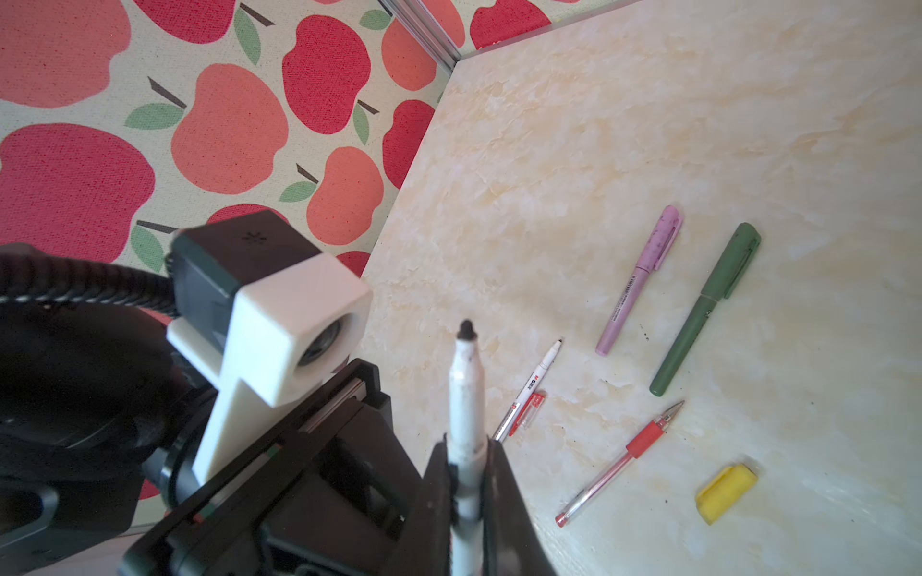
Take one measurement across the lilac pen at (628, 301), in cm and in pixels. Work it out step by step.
True size ≈ 13.5 cm
Opposite edges: (601, 355), (676, 210)
Size in pixels = √((676 − 601)² + (355 − 210)²) = 163 px
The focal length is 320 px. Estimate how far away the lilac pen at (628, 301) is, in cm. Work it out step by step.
Distance from the camera = focal length × true size ÷ size in pixels = 320 × 13.5 ÷ 163 = 26.5 cm
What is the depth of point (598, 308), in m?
0.308
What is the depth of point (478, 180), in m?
0.493
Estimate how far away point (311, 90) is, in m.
0.570
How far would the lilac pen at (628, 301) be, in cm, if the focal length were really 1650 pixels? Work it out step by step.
Distance from the camera = focal length × true size ÷ size in pixels = 1650 × 13.5 ÷ 163 = 136.7 cm
